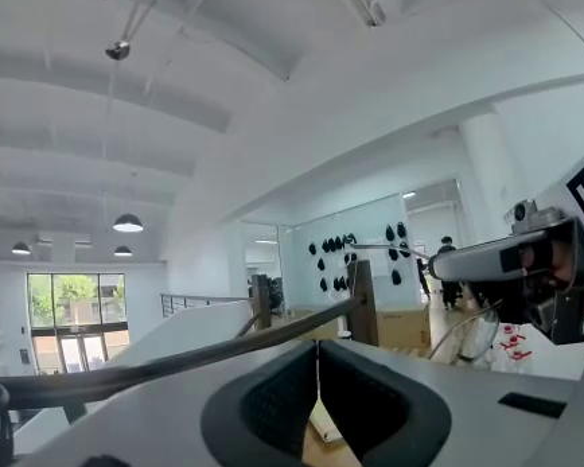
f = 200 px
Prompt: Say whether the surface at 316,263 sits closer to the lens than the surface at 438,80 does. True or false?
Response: False.

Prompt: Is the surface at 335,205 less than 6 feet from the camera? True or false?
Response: False.

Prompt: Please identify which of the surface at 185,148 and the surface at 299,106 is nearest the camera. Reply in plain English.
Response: The surface at 299,106 is closest.

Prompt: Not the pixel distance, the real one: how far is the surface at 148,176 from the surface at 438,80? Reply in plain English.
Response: ~16 feet

